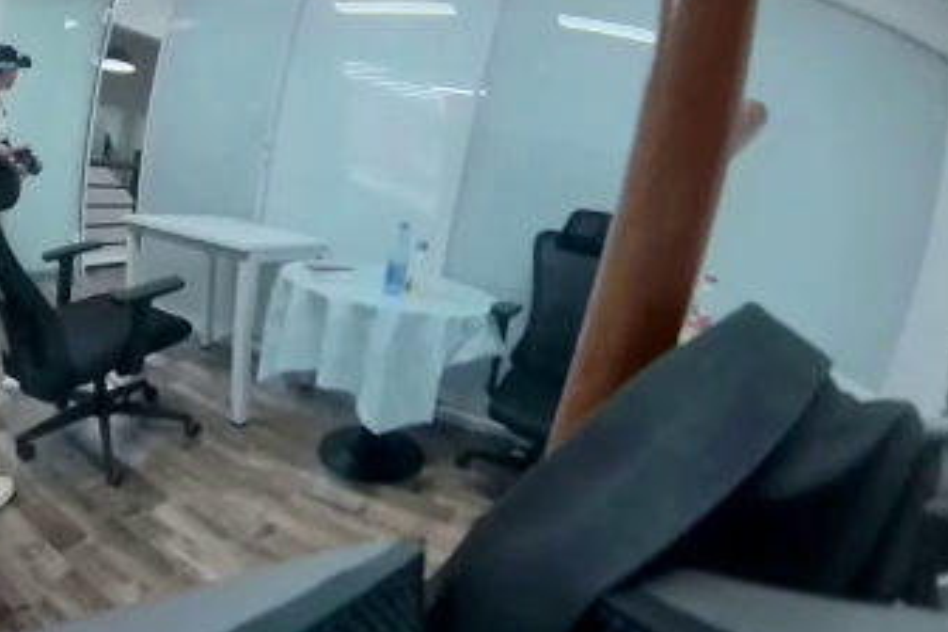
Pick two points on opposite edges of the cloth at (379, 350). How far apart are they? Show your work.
True span ≈ 37.9 cm
Endpoints: (364, 424), (391, 297)
Span in the image = √((391 - 364)² + (424 - 297)²) = 130 px
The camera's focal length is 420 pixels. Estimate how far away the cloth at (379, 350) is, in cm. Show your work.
Distance = focal length × true span / span in the image = 420 × 37.9 / 130 = 122.4 cm
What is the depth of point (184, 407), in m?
1.692
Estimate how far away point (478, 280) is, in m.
1.954
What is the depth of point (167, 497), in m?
1.198
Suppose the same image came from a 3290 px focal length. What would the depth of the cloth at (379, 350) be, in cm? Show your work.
Distance = focal length × true span / span in the image = 3290 × 37.9 / 130 = 959.2 cm
